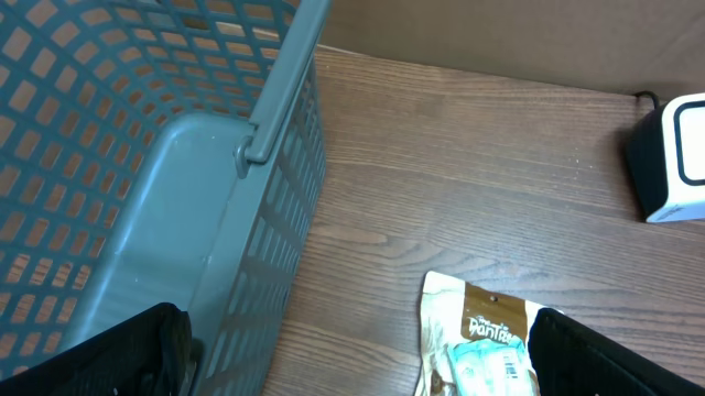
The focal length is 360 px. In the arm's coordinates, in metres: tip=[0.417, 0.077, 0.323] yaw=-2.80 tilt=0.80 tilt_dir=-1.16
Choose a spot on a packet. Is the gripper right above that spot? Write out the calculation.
Packet: at (476, 319)
Where the gripper would land: (373, 326)
Error right in the image ≈ 0.107 m
Error up in the image ≈ 0.008 m
Image right, in the arm's axes = (cos(yaw), sin(yaw)) = (cos(-2.80), sin(-2.80)) = (-0.942, -0.335)
Image up, in the arm's axes = (-sin(yaw), cos(yaw)) = (0.335, -0.942)
Move = error right × image right + error up × image up = 0.107 × (-0.942, -0.335) + 0.008 × (0.335, -0.942) = (-0.098, -0.043) m
Target = tip + move = (0.417, 0.077) + (-0.098, -0.043) = (0.319, 0.034) m
Distance to move = √((-0.098)² + (-0.043)²) = 0.107 m
Lined up (within 0.02 m)? 0.107 ≥ 0.02, so no
